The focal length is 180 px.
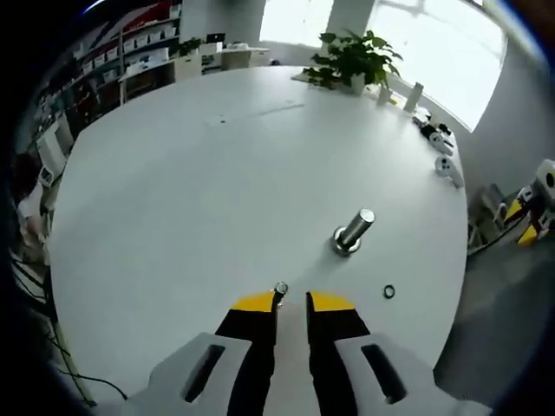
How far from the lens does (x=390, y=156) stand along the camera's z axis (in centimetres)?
39.4

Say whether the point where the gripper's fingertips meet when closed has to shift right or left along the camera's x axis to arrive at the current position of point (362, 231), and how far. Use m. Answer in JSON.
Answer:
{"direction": "right", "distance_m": 0.079}

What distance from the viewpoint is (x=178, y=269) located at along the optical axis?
17.0 cm

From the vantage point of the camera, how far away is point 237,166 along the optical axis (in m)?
0.279

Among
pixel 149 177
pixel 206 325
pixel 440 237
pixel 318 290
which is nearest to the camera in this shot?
pixel 206 325

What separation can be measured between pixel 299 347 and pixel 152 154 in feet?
1.279

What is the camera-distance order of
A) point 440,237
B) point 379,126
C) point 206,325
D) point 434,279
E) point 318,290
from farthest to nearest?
point 379,126 > point 440,237 > point 434,279 > point 318,290 > point 206,325

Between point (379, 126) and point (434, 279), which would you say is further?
point (379, 126)

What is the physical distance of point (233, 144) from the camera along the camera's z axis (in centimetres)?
31.4

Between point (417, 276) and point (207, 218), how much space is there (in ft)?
0.998

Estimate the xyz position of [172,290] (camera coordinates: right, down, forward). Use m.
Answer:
(-0.125, 0.085, 0.155)

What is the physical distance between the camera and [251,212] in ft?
0.761

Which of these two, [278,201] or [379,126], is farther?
[379,126]

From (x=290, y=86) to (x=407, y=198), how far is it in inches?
23.86

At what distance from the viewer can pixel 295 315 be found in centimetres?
16.6

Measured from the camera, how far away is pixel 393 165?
36.7cm

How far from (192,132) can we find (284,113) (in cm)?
23.1

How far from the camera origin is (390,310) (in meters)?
0.177

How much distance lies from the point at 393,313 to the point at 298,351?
0.409 feet

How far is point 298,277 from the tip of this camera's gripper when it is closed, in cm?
7.2

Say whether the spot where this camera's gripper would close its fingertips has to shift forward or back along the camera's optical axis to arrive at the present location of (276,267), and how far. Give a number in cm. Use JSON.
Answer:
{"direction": "forward", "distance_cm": 7.0}

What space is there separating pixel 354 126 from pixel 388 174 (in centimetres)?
19.8

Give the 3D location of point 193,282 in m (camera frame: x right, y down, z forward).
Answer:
(-0.101, 0.075, 0.167)

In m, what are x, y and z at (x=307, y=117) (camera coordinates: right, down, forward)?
(0.049, -0.245, 0.432)

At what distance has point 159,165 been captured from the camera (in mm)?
257

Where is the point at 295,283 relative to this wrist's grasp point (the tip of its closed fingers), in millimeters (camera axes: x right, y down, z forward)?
(10, 27, 62)
